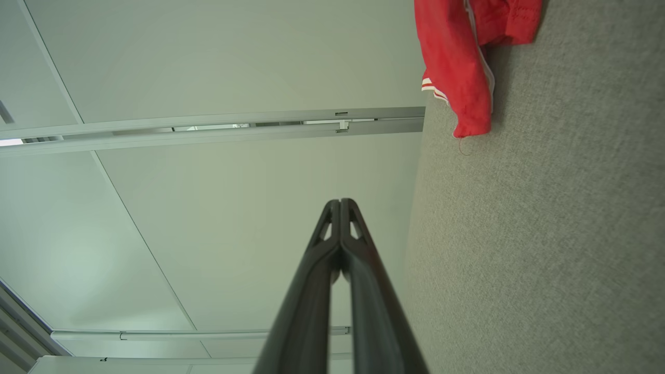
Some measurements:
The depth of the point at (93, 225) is 578 millimeters.
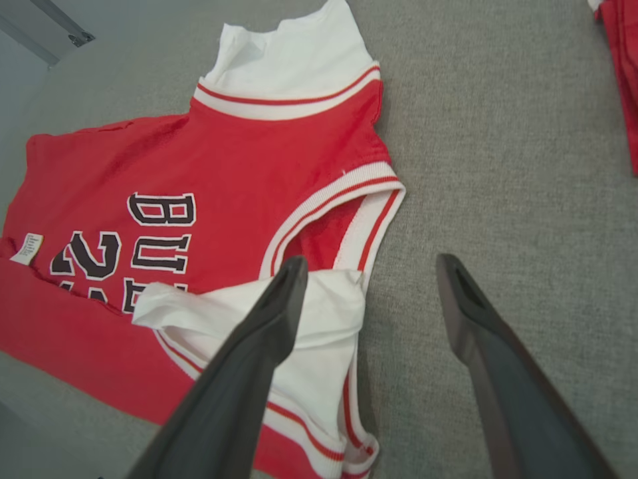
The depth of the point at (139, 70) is 393 millimeters.
